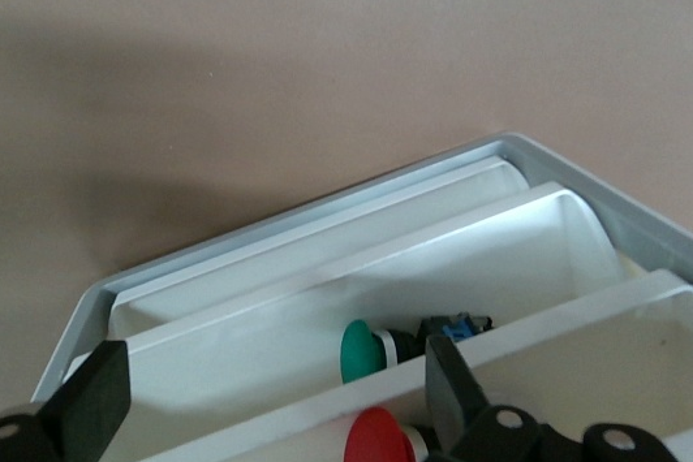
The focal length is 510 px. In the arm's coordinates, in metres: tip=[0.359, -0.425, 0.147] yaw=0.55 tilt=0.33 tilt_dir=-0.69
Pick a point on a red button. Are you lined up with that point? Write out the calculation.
Red button: at (379, 443)
Spot straight below the gripper: (264, 161)
Gap right in the image ≈ 0.030 m
Gap up in the image ≈ -0.025 m
Image right, in the arm's axes = (cos(yaw), sin(yaw)) = (cos(0.55), sin(0.55)) = (0.853, 0.523)
Image up, in the arm's axes = (-sin(yaw), cos(yaw)) = (-0.523, 0.853)
Move = gap right × image right + gap up × image up = 0.030 × (0.853, 0.523) + (-0.025) × (-0.523, 0.853) = (0.039, -0.006) m
New position = tip + move = (0.359, -0.425) + (0.039, -0.006) = (0.398, -0.431) m
Distance to move = √(0.039² + (-0.006)²) = 0.039 m
Lined up (within 0.02 m)? 0.039 ≥ 0.02, so no
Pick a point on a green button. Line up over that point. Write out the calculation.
Green button: at (361, 349)
Spot straight below the gripper: (264, 161)
Gap right in the image ≈ 0.038 m
Gap up in the image ≈ -0.049 m
Image right, in the arm's axes = (cos(yaw), sin(yaw)) = (cos(0.55), sin(0.55)) = (0.853, 0.523)
Image up, in the arm's axes = (-sin(yaw), cos(yaw)) = (-0.523, 0.853)
Move = gap right × image right + gap up × image up = 0.038 × (0.853, 0.523) + (-0.049) × (-0.523, 0.853) = (0.058, -0.022) m
New position = tip + move = (0.359, -0.425) + (0.058, -0.022) = (0.417, -0.447) m
Distance to move = √(0.058² + (-0.022)²) = 0.062 m
Already lined up (within 0.02 m)? 0.062 ≥ 0.02, so no
